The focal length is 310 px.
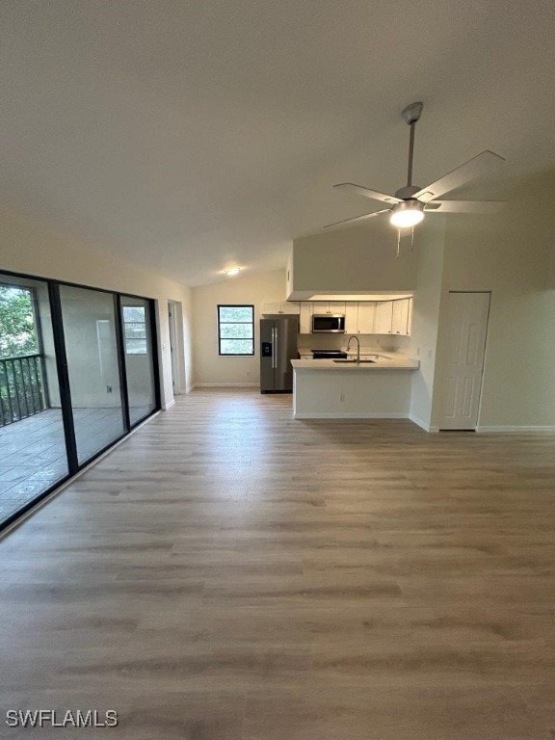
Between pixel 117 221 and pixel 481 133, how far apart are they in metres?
3.11

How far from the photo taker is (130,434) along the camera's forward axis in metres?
4.36

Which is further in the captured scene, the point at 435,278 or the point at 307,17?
the point at 435,278

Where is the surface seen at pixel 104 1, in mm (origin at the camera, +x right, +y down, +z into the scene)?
(-567, -1208, 1001)

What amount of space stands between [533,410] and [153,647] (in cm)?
522

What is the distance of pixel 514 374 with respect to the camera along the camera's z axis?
4281mm

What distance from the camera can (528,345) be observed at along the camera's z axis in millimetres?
4211

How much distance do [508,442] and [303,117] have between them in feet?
14.4

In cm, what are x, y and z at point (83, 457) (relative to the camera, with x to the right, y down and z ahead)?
(-213, 95, 334)

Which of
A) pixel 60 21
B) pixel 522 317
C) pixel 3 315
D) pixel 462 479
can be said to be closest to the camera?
pixel 60 21

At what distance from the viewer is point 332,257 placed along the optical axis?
4738mm

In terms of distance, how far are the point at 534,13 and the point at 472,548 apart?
300 cm

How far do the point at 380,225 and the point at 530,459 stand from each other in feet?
12.0

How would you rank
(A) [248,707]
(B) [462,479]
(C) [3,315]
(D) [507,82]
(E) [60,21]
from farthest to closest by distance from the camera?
(B) [462,479] → (C) [3,315] → (D) [507,82] → (A) [248,707] → (E) [60,21]

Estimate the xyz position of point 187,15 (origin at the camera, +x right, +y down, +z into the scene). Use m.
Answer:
(-0.33, -1.28, 1.10)

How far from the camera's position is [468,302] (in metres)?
4.17

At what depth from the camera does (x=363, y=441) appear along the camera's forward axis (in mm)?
4066

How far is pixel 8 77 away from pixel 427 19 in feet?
5.73

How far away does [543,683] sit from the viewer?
1328mm

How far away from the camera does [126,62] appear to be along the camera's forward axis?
1.23 m

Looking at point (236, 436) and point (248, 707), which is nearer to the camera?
point (248, 707)

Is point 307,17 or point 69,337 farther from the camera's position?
point 69,337

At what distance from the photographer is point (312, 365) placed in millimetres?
4961
